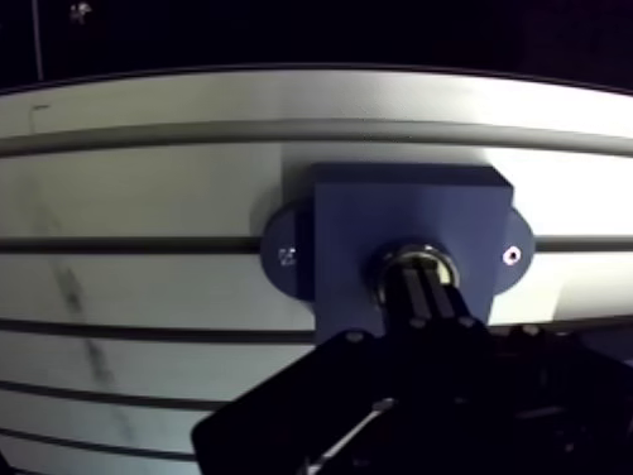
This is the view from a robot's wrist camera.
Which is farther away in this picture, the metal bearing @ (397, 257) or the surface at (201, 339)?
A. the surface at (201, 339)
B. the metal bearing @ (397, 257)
A.
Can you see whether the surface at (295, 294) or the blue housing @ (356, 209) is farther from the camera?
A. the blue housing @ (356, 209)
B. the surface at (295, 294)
B.
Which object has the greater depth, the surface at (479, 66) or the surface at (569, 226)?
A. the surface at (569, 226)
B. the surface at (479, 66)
A.
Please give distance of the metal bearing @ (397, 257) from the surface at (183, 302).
4 inches.
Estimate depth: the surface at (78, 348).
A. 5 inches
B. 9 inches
B.
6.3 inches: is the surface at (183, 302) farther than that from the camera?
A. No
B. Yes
B.
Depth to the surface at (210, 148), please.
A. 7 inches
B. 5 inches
A.
